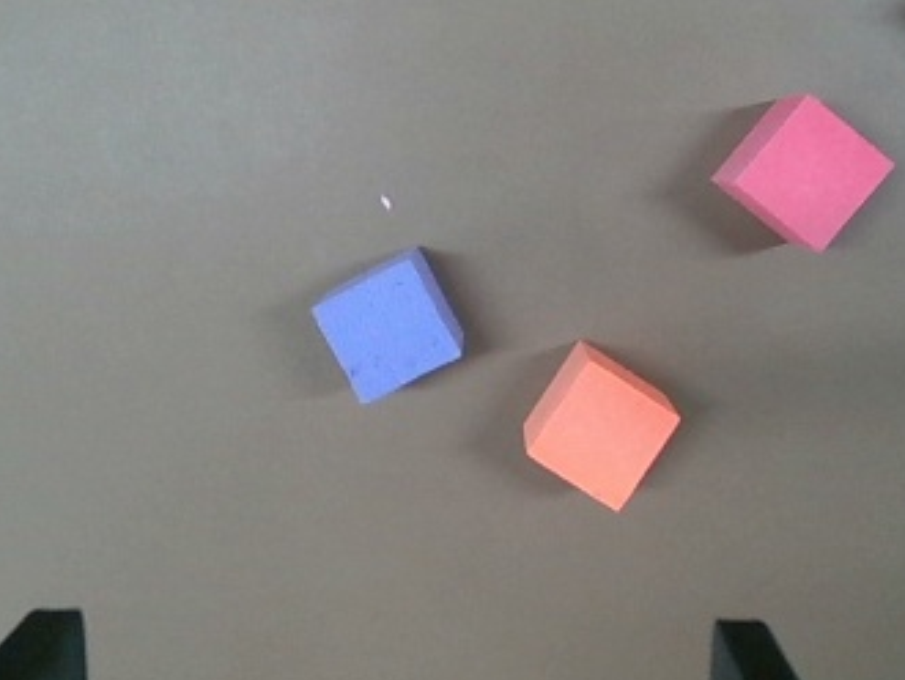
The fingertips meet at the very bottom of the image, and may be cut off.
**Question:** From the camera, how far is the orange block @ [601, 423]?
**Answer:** I'd estimate 0.573 metres.

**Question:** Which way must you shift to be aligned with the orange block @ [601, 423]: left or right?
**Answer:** Right, that's it.

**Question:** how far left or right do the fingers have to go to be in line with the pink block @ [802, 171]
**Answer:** Around 0.184 metres right.

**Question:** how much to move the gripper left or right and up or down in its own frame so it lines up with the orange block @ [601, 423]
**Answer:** Shift 0.082 metres right and 0.055 metres down.

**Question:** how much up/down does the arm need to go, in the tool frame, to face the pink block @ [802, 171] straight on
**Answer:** You need 0.080 metres up.

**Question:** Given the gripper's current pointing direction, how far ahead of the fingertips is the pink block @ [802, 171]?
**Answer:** Looks like 0.397 metres.

